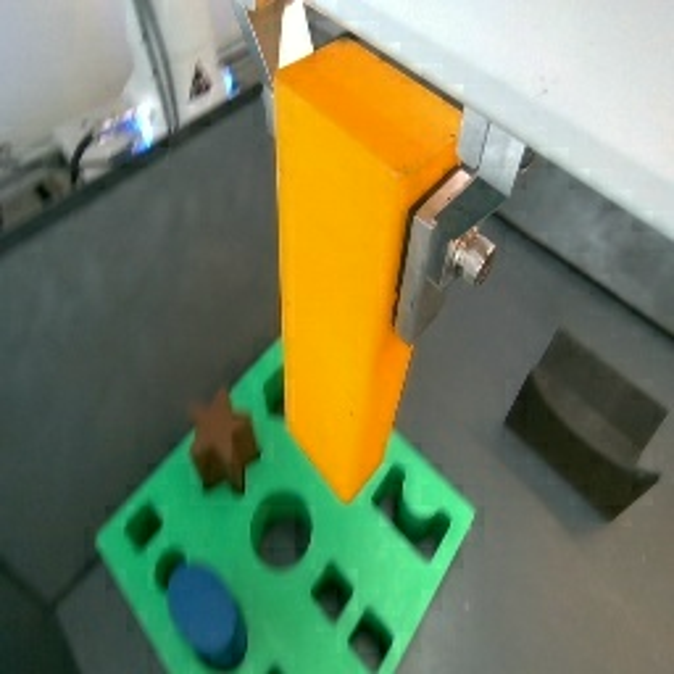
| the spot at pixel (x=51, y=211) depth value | 35.0 cm |
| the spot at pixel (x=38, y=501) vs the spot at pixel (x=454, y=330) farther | the spot at pixel (x=454, y=330) |
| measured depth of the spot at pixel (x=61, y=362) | 35.8 cm |
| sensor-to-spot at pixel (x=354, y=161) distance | 12.1 cm |
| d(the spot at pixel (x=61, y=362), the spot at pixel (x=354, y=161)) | 34.2 cm |
